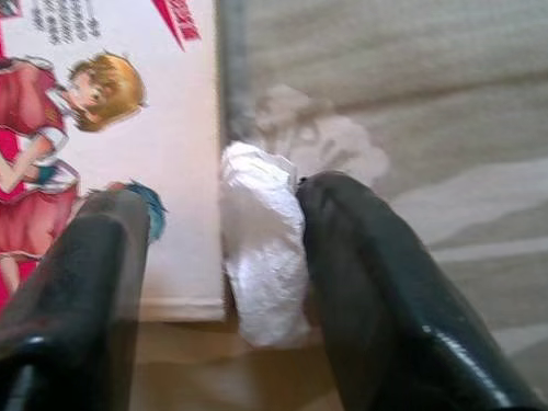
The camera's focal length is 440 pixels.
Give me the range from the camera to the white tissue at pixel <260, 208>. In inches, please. around 4.2 in
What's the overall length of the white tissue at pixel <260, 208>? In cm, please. around 5.0 cm
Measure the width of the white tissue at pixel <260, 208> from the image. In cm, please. around 2.0 cm
